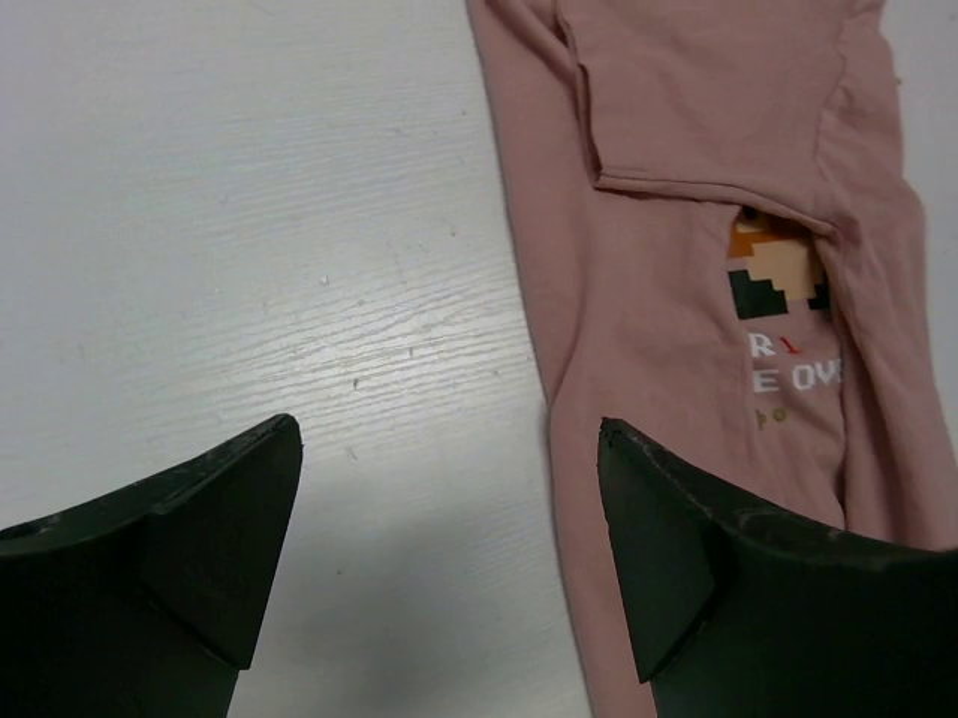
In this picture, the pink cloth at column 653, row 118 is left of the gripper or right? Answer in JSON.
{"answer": "right"}

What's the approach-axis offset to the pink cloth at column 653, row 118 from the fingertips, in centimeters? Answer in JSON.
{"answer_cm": 21.6}

